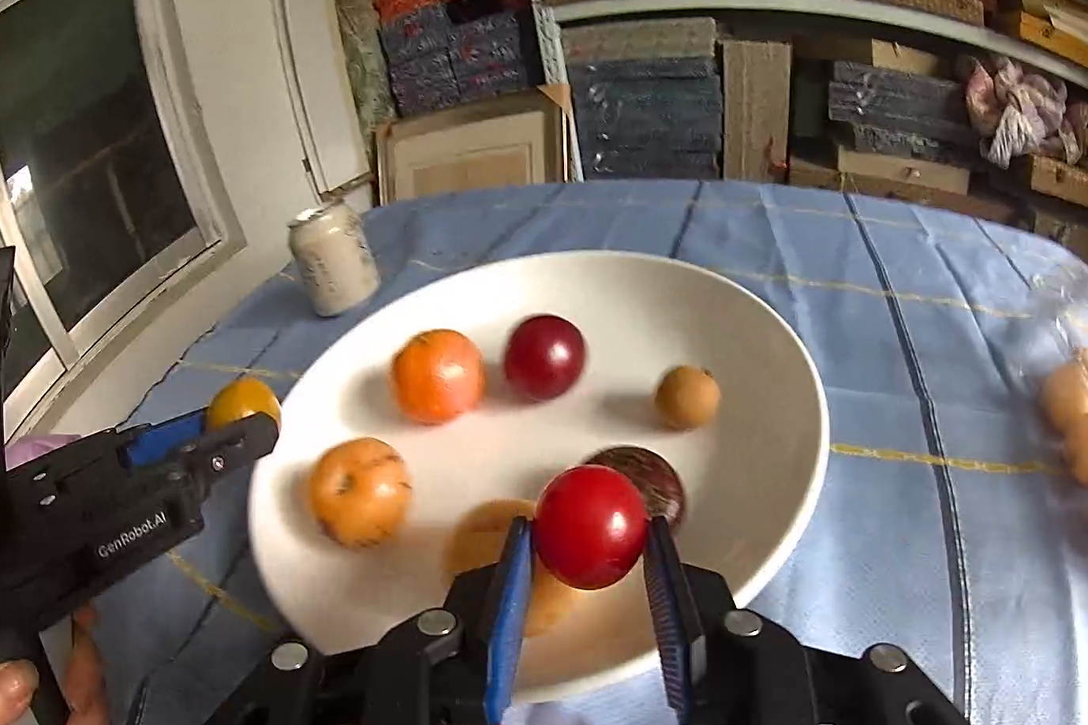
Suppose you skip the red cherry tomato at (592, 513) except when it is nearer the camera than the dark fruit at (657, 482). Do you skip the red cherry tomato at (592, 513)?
no
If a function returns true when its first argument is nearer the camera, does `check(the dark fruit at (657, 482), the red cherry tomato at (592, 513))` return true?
no
